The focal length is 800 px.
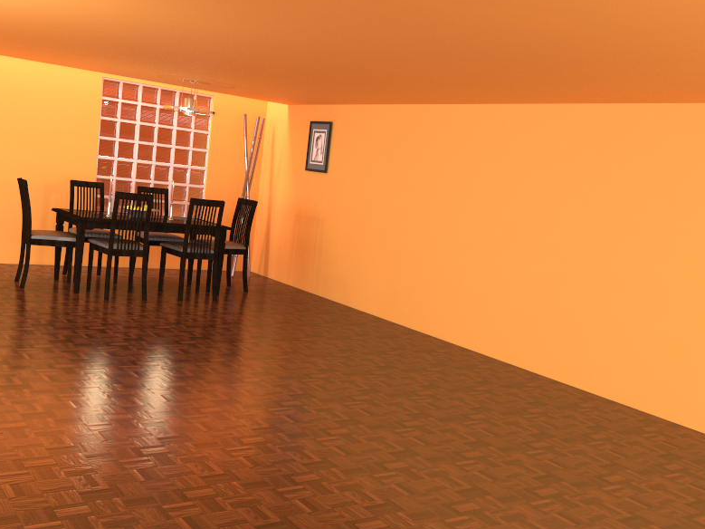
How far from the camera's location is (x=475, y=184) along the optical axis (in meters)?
5.68

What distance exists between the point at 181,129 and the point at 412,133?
2.60 metres

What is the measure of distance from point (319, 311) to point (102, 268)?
7.39ft

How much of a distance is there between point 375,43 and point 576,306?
7.16ft

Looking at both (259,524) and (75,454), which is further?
(75,454)

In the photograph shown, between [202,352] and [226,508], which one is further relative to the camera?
[202,352]

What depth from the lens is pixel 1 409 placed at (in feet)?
10.8

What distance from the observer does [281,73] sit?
5.32 metres

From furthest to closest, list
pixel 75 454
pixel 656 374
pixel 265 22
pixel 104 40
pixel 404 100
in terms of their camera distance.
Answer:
pixel 404 100, pixel 104 40, pixel 656 374, pixel 265 22, pixel 75 454

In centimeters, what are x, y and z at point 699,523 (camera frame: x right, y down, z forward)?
(129, 96, 293)

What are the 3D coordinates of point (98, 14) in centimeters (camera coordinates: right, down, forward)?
(-119, -117, 382)

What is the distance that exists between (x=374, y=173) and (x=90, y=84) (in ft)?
8.87

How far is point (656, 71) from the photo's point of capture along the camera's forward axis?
3.47 meters

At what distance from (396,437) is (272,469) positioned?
28.7 inches

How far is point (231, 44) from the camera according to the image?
4267mm

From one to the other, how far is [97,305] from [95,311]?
203 mm

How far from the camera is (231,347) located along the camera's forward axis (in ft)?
16.0

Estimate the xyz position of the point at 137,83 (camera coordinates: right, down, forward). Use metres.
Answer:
(-1.98, -1.66, 7.48)

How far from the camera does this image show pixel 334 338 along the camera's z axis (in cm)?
551

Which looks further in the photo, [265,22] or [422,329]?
[422,329]

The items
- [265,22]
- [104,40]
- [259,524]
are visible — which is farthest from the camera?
[104,40]

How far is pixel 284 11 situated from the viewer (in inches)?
125

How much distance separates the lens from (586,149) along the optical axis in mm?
4890
